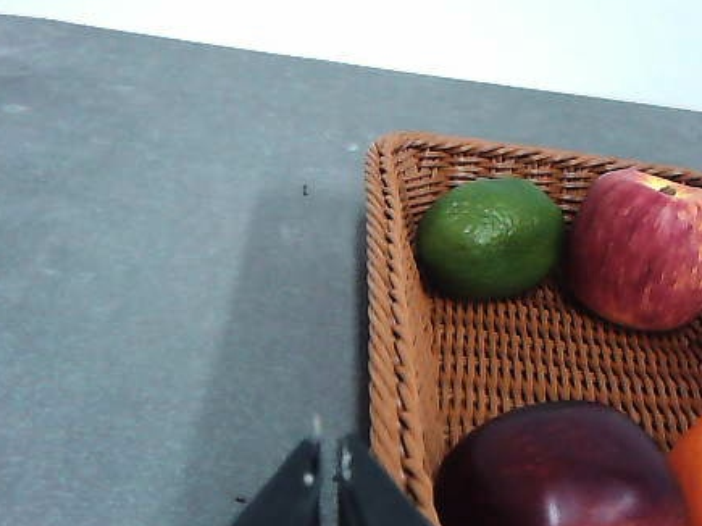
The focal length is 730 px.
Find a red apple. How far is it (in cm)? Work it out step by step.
Pixel: (651, 239)
Opposite edges: (628, 324), (668, 181)
Apparent size = √((668 − 628)² + (324 − 181)²) = 148 px
True size ≈ 6.8 cm
Distance = focal length × true size ÷ apparent size = 730 × 6.8 ÷ 148 = 33.5 cm
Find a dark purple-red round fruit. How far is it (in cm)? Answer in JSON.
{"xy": [559, 497], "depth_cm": 19.3}
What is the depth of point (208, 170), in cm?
48.3
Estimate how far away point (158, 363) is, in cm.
31.7
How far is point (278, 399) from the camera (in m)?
0.308
